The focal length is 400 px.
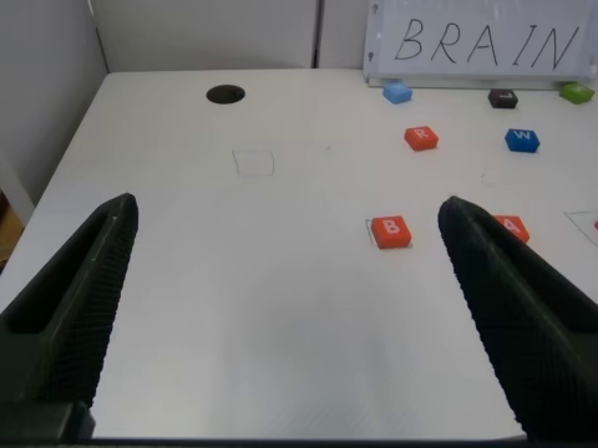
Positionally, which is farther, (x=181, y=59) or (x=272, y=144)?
(x=181, y=59)

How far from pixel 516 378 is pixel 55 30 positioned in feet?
2.065

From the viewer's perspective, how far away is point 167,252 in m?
0.377

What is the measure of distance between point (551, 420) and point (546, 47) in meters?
0.705

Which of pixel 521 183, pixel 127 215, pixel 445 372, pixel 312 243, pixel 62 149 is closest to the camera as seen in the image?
pixel 127 215

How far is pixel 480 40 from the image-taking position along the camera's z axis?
62.5cm

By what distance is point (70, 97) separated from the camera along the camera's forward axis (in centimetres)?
54.7

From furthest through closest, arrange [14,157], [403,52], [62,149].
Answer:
[403,52] → [62,149] → [14,157]

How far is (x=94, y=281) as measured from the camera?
0.283 ft

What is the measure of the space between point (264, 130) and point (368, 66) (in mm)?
206

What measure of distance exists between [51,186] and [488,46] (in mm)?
637

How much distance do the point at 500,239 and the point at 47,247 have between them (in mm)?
397

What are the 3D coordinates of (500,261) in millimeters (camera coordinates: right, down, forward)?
(46, 9, 98)

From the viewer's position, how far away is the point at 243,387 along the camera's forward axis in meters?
0.293

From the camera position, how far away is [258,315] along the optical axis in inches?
13.29

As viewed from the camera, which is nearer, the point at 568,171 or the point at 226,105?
the point at 568,171

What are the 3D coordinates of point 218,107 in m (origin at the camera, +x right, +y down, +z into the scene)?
(-0.116, -0.168, 0.569)

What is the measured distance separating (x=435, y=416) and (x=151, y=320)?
0.744 ft

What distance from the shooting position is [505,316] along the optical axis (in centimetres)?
9.4

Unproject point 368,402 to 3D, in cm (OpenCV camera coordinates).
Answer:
(4.9, 12.8, 29.6)

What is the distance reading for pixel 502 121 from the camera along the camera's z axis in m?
0.580

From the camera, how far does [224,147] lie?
0.504 m

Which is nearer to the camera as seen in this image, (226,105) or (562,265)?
(562,265)
